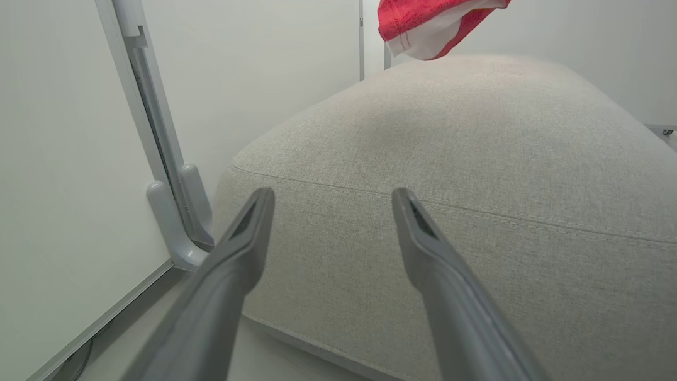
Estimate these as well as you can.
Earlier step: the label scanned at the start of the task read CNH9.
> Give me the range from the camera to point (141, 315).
0.620 m
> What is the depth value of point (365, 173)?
0.319 m
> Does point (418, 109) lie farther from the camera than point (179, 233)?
No
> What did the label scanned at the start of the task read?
The label read CNH9.
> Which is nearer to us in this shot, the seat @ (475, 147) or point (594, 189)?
Point (594, 189)
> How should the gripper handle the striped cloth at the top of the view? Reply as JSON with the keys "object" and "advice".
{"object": "red and white cloth", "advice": "Pinch a fold of the fabric gently between the fingers and lift it slowly so it doesn't snag or slip."}
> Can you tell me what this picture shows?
Two grey gripper fingers point toward a large padded, light grey-beige piece with a seam along it, with a bit of red and white cloth above and pale panels around it.
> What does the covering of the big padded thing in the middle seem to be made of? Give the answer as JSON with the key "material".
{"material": "woven fabric"}
